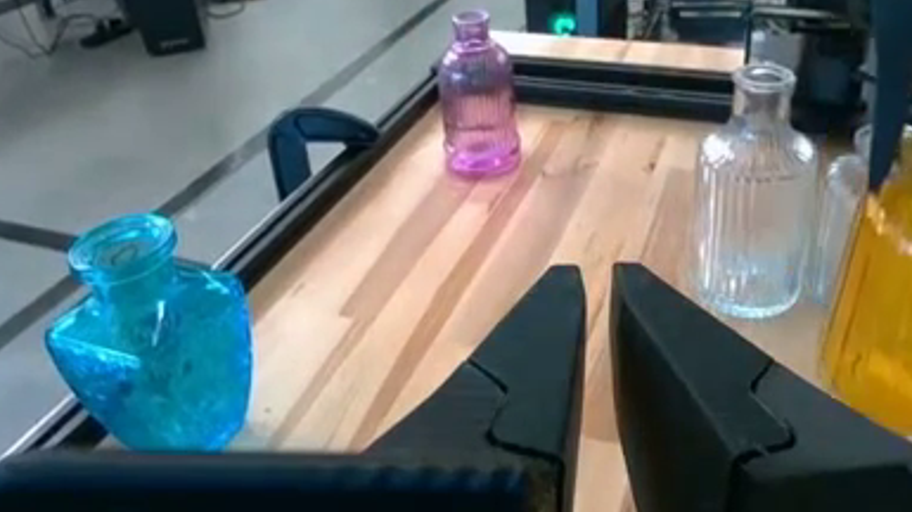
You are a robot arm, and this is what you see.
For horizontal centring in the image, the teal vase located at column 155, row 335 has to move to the right.
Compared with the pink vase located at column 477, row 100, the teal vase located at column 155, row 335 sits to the left in the photo.
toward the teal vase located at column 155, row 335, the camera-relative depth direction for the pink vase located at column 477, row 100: closer
